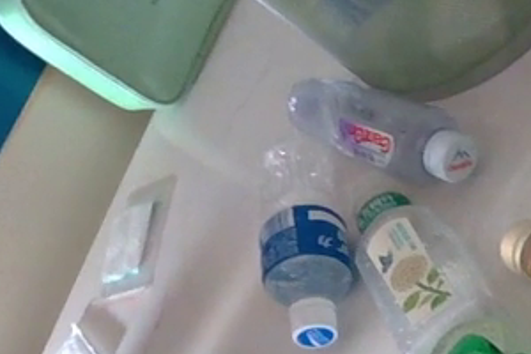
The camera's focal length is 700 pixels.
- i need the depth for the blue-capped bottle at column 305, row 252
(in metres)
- ~0.461 metres
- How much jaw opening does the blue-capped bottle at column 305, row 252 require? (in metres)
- ~0.059 metres
